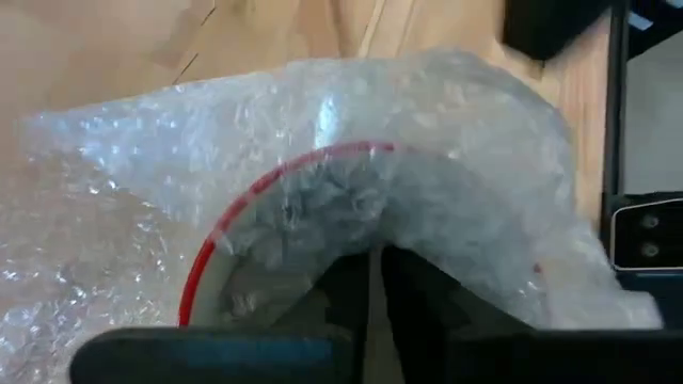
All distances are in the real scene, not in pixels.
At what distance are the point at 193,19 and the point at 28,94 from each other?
91mm

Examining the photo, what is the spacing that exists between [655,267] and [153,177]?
0.923 feet

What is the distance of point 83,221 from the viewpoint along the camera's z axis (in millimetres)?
161

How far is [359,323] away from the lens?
63 mm

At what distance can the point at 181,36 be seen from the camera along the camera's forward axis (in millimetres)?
194

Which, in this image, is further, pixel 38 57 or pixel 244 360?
pixel 38 57

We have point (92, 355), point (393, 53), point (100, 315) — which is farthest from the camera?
point (393, 53)

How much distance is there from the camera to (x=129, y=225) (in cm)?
16.7

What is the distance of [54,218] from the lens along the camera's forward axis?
0.517 ft

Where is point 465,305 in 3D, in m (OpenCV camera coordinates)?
(0.023, 0.021, 0.065)

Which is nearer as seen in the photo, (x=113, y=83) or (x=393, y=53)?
(x=113, y=83)

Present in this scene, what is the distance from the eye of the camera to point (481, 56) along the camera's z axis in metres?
0.253

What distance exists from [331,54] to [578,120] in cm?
19.4

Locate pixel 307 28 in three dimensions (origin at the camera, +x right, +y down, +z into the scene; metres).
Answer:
(-0.023, -0.106, 0.219)

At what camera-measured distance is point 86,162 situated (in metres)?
0.168

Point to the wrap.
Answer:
(428, 117)

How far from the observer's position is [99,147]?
171 mm
